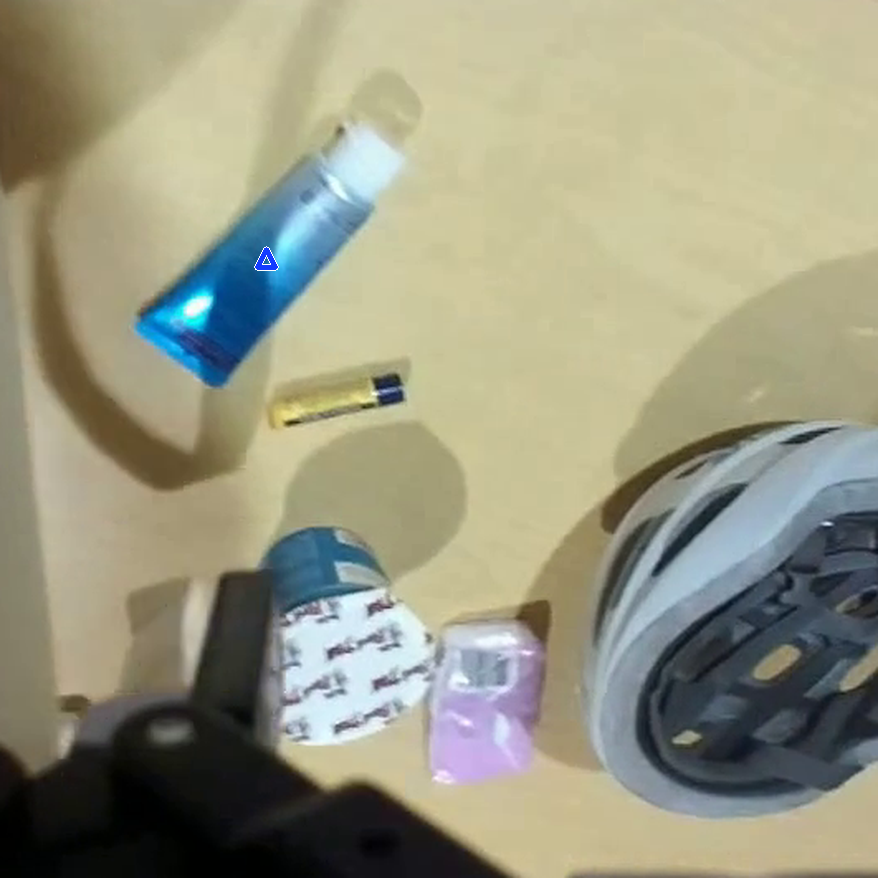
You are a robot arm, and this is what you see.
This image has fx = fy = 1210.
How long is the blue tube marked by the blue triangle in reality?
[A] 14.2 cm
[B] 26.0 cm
A
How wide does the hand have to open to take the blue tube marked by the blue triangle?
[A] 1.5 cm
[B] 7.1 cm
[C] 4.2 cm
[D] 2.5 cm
C
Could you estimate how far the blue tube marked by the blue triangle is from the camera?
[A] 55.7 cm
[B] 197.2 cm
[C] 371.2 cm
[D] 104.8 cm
A
